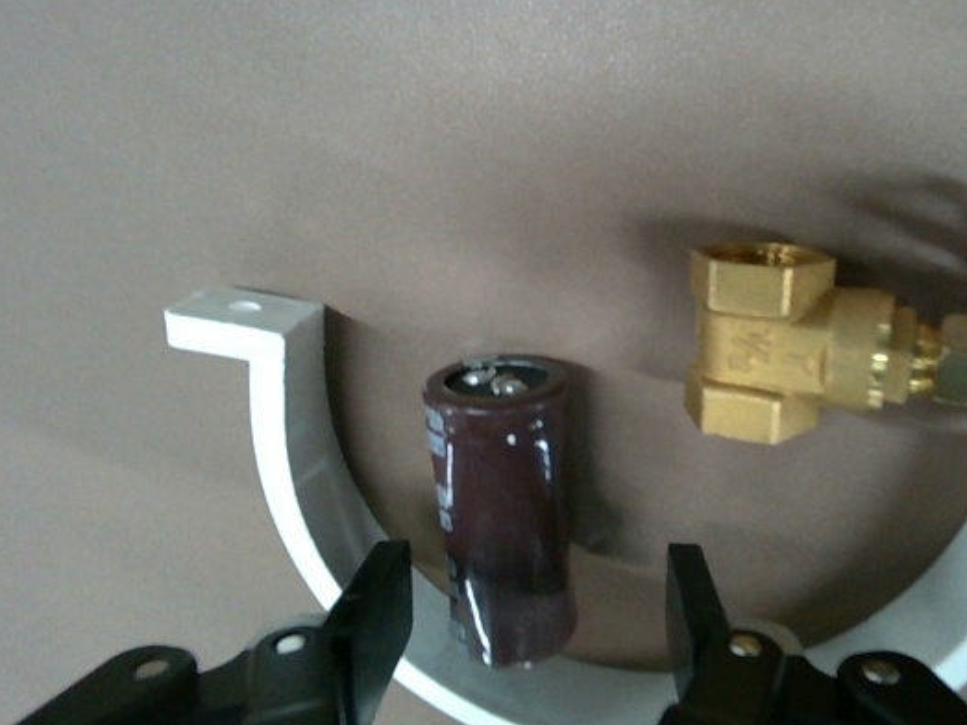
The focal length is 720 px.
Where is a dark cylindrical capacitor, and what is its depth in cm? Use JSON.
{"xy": [494, 407], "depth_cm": 13.7}
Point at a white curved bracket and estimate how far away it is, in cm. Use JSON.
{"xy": [564, 711], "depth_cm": 16.9}
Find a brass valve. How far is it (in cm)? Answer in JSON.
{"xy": [794, 343], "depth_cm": 12.7}
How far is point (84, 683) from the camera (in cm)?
10.3
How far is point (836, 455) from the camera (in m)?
0.16
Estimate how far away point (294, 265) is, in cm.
16.2
